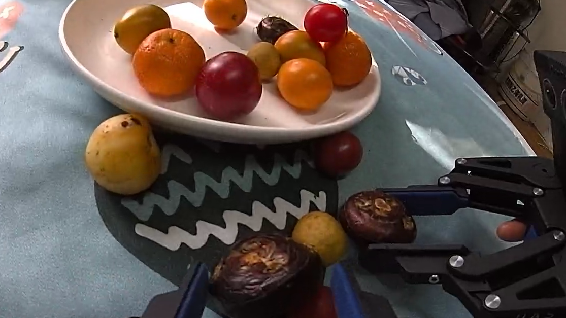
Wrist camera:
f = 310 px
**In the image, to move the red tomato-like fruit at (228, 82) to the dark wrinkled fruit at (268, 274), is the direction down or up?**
down

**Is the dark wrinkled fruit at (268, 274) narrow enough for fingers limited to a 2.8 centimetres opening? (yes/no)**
no

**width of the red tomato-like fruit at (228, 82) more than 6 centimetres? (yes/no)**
no

